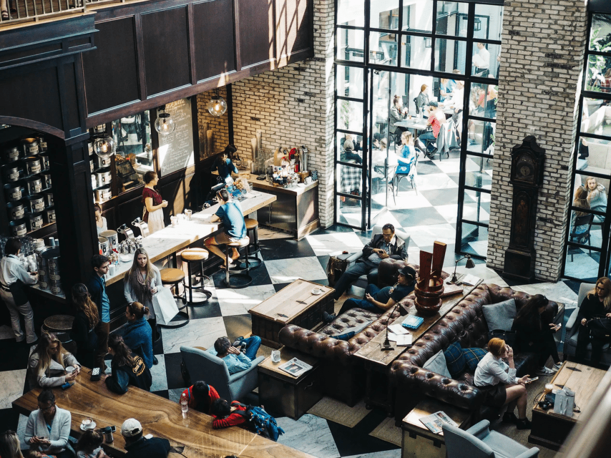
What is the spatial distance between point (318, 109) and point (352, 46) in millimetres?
1167

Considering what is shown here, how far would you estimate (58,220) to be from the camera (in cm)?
777

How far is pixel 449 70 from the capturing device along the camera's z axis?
33.9 ft

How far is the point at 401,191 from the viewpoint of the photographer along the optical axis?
13.5 metres

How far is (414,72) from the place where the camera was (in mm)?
10594

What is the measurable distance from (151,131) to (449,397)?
22.5 ft

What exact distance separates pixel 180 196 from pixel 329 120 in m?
2.93

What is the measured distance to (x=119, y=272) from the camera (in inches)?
336

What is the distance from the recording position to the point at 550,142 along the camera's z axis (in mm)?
9562

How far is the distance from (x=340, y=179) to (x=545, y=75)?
13.1 feet

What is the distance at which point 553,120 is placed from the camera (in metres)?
9.45

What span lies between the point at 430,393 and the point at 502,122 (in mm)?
4832

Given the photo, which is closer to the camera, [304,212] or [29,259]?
[29,259]

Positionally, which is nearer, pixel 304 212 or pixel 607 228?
pixel 607 228

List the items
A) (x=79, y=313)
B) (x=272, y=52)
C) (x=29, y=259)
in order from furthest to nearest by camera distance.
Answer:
(x=272, y=52), (x=29, y=259), (x=79, y=313)

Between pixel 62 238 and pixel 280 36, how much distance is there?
482 cm

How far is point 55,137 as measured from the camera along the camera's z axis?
7.19 m

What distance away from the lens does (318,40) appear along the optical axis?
36.5 feet

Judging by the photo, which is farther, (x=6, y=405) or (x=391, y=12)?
(x=391, y=12)

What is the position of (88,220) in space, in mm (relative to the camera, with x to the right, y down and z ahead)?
(-2501, -93, 7809)

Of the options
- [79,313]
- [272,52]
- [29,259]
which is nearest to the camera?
[79,313]

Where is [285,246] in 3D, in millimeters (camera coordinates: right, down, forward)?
(-341, 301, 11562)

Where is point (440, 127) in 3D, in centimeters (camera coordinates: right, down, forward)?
(290, -217, 1455)
